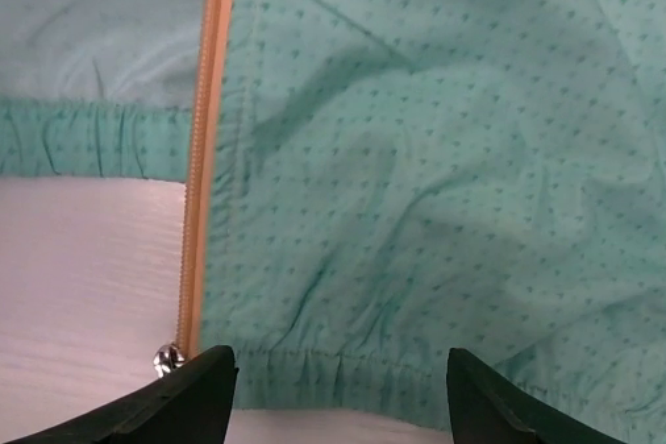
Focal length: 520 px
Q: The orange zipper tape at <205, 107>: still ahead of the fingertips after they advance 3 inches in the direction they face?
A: No
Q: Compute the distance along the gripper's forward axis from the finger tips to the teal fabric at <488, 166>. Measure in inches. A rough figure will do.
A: Approx. 2 inches
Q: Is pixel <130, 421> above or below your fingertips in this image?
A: Below
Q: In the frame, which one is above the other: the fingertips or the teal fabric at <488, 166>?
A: The teal fabric at <488, 166>
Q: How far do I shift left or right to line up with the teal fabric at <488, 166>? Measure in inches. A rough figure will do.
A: Right 2 inches
